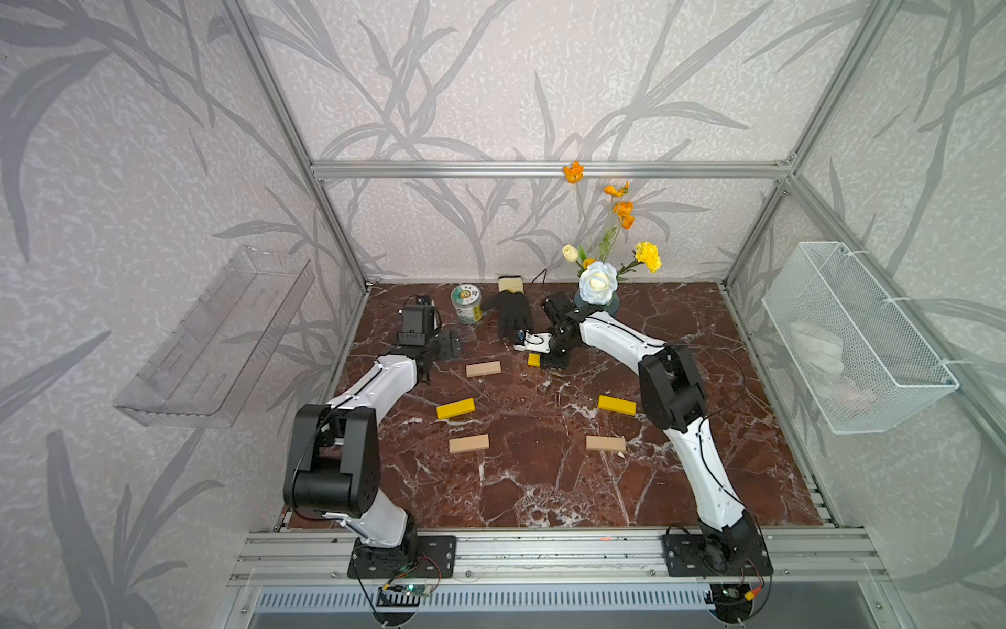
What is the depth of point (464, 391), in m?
0.991
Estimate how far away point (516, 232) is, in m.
1.143
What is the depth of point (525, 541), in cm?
78.2
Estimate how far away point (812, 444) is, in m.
0.932
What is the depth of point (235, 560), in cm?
75.1
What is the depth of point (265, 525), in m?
0.828
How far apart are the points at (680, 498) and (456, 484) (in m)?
0.485
